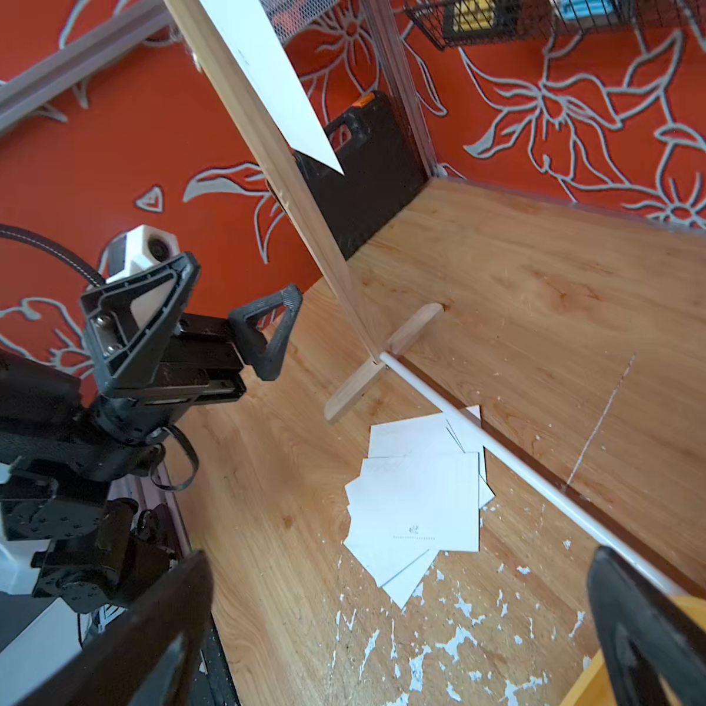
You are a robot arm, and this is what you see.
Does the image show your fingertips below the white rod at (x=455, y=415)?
Yes.
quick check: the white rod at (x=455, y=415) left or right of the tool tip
Right.
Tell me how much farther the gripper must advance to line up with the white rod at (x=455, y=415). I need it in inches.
12.5 in.
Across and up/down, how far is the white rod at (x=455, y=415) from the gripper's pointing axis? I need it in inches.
Right by 2.3 in and down by 7.4 in.
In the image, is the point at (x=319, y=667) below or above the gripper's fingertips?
Below.
